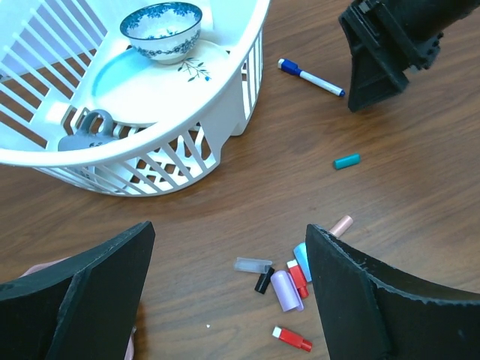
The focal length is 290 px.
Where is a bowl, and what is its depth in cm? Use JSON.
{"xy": [162, 30], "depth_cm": 45.7}
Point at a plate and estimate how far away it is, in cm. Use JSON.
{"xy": [144, 93], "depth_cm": 41.9}
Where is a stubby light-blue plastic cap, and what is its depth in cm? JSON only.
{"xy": [297, 251], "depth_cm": 32.4}
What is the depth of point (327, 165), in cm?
37.4
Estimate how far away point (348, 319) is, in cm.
8.9
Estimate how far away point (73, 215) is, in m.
0.399
